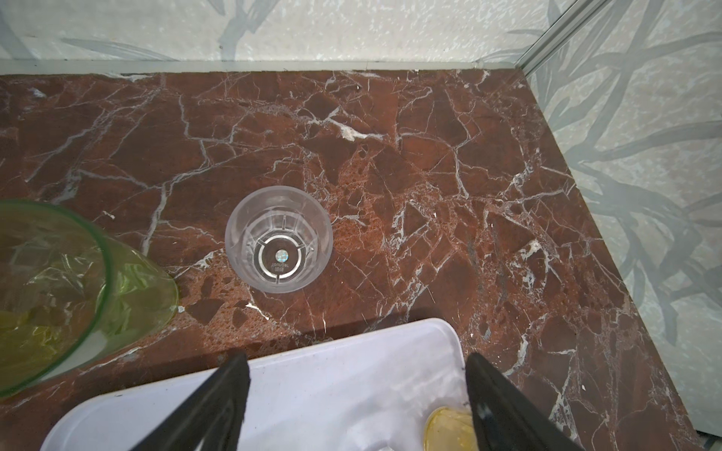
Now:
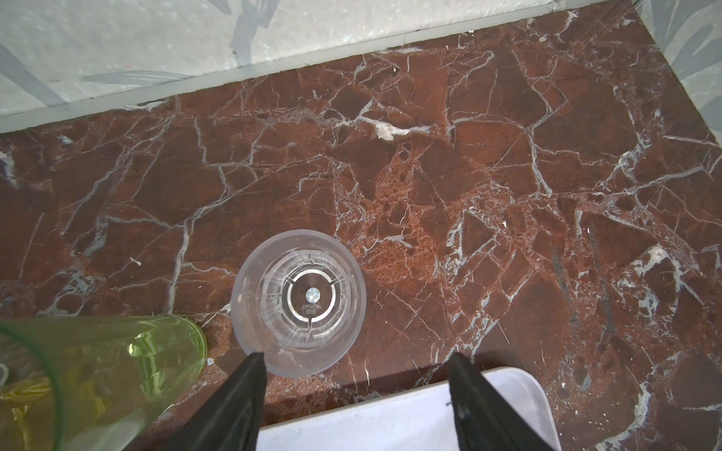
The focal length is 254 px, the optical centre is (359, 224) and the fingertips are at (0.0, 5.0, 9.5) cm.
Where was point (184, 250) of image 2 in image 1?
[161, 209]
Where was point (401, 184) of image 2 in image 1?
[359, 176]
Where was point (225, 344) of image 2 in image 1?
[197, 294]
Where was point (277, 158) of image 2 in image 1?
[255, 141]
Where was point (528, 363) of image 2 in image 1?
[448, 318]
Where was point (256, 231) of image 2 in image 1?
[232, 199]
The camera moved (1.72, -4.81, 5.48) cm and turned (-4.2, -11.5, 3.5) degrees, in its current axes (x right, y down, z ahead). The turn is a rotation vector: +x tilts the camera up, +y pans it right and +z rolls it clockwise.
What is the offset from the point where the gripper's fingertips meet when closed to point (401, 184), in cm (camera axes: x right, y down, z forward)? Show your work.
In image 1: (359, 176)
Lens distortion: small
With the camera's turn undone = (359, 176) rotated by (4.2, 11.5, -3.5) degrees = (407, 154)
Parallax in y = 154 − 184 = -30 px
Pixels from centre = 154 − 224 = -70 px
Depth = (focal length × move down − pixels from centre × move ahead) / parallax = (254 × (-4.81) − (-70) × 5.48) / (-30) = (-1221.74 − (-383.6)) / (-30) = -838.14 / (-30) = 27.9 cm
Right of the camera ≈ 4.6 cm
Down from the camera ≈ -4.1 cm
From the fingertips = (right, down, depth) − fingertips = (4.6, -4.1, 27.9) − (0.0, 5.0, 9.5) = (4.6, -9.1, 18.4) cm
Would the fingertips close on that exact spot? no
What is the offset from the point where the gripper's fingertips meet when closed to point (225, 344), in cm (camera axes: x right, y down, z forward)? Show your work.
In image 1: (197, 294)
Lens distortion: small
With the camera's turn undone = (197, 294) rotated by (4.2, 11.5, -3.5) degrees = (267, 276)
Parallax in y = 276 − 344 = -68 px
Pixels from centre = 276 − 224 = 52 px
Depth = (focal length × move down − pixels from centre × move ahead) / parallax = (254 × (-4.81) − 52 × 5.48) / (-68) = (-1221.74 − 284.96) / (-68) = -1506.7 / (-68) = 22.2 cm
Right of the camera ≈ -11.8 cm
Down from the camera ≈ 9.8 cm
From the fingertips = (right, down, depth) − fingertips = (-11.8, 9.8, 22.2) − (0.0, 5.0, 9.5) = (-11.8, 4.8, 12.7) cm
Would the fingertips close on that exact spot? no
